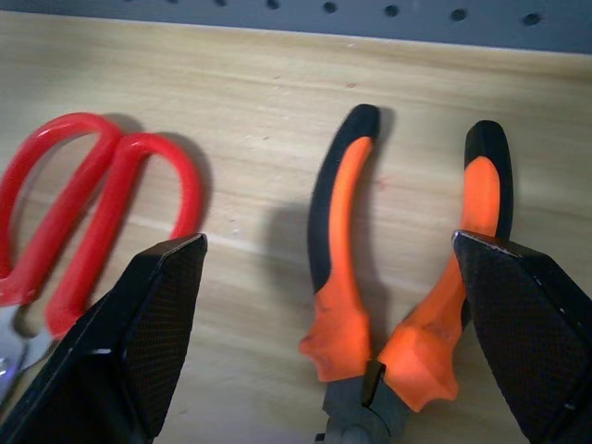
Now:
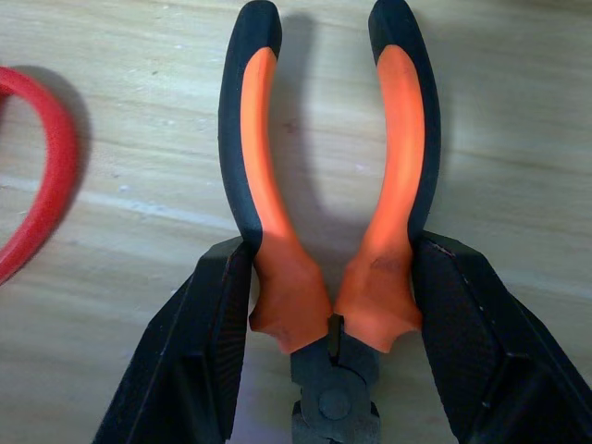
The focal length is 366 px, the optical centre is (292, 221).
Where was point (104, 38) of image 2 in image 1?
[227, 111]
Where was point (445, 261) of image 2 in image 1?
on the gripper
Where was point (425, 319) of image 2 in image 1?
on the gripper
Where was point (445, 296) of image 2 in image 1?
on the gripper
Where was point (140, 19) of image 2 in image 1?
[255, 97]
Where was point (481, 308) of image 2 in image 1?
on the gripper
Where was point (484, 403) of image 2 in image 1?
on the gripper
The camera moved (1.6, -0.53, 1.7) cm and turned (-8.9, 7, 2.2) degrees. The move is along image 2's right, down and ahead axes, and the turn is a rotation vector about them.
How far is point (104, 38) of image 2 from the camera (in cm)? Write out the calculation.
Match in image 1: (227, 111)
Lens distortion: small
Without the rotation = (227, 111) rotated by (8.9, -7, -2.2) degrees = (168, 44)
Shift in x = 168 - 104 = 64 px
Pixels from centre = 168 - 292 = -124 px
Depth = (focal length × move right - pixels from centre × move ahead) / shift = (366 × 1.6 - (-124) × 1.7) / 64 = (585.6 - (-210.8)) / 64 = 796.4 / 64 = 12.4 cm
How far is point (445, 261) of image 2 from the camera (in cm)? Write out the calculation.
Match in image 1: it moves with the camera, so can't triangulate
Depth by eye ≈ 7.8 cm
